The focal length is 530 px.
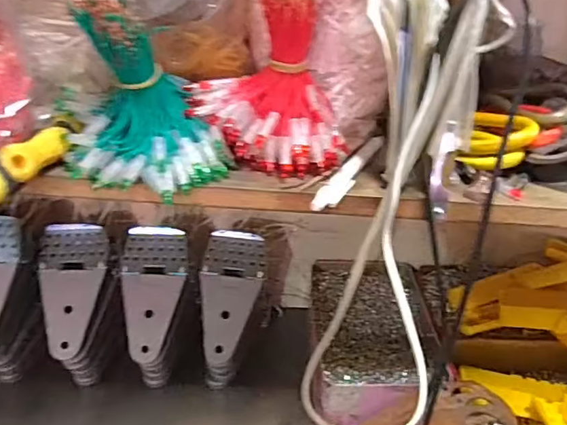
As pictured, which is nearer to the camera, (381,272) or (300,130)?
(300,130)

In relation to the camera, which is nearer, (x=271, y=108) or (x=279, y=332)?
(x=271, y=108)

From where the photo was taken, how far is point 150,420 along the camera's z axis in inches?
22.05

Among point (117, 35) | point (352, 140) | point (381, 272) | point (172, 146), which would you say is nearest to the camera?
point (117, 35)

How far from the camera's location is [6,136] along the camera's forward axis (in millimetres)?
352

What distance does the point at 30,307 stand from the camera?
605mm

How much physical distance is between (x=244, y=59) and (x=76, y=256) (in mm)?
314

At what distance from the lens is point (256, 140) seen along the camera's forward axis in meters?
0.36

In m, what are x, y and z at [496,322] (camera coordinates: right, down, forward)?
(0.230, 0.119, 0.550)

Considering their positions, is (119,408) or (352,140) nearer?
(352,140)

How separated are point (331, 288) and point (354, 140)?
0.27 m

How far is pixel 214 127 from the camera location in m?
0.37

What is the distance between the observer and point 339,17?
14.70 inches

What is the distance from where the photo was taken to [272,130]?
1.191ft

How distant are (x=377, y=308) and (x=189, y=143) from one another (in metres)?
0.38

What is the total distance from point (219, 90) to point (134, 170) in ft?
0.26

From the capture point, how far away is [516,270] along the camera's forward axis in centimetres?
60.0

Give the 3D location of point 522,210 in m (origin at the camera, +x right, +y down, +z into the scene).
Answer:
(0.167, -0.002, 0.354)

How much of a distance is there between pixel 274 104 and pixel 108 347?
1.269ft

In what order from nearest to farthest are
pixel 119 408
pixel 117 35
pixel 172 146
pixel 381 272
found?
pixel 117 35
pixel 172 146
pixel 119 408
pixel 381 272

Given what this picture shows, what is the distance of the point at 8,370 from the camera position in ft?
1.97

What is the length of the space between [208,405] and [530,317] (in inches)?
14.05

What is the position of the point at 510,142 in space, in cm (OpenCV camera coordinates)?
(17.2, -5.3, 38.6)
